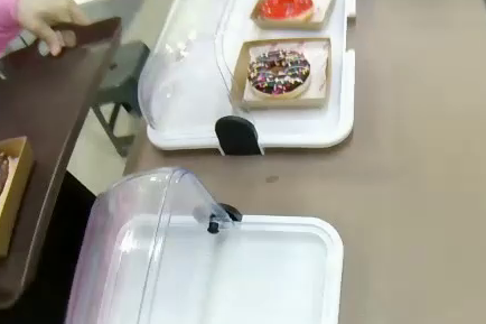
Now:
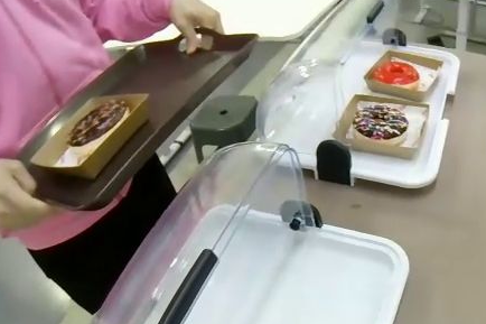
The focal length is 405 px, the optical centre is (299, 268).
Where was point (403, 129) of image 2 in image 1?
[306, 75]
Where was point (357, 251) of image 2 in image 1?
[284, 237]
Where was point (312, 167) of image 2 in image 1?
[216, 146]
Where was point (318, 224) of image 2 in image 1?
[237, 219]
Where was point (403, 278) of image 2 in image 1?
[339, 260]
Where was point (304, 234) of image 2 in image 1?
[225, 232]
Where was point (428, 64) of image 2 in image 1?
out of view
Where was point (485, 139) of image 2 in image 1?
[399, 63]
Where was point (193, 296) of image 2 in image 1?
out of view
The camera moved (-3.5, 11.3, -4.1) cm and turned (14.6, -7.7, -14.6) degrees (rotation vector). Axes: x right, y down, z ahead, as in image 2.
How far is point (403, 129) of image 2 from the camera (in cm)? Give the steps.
Same point in image 1: (306, 75)
Lens distortion: too large to triangulate
Depth by eye ≈ 62.8 cm
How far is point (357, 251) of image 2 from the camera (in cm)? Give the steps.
Same point in image 1: (284, 237)
Lens distortion: small
Corrected for the turn = (284, 237) rotated by (-14.6, 7.7, 14.6) degrees = (334, 344)
Disparity in y = 344 - 251 = 93 px
Pixels from centre = 344 - 268 = 76 px
Depth = (focal length * move down - pixels from centre * move ahead) / disparity = (405 * 11.3 - 76 * (-4.1)) / 93 = (4576.5 - (-311.6)) / 93 = 4888.1 / 93 = 52.6 cm
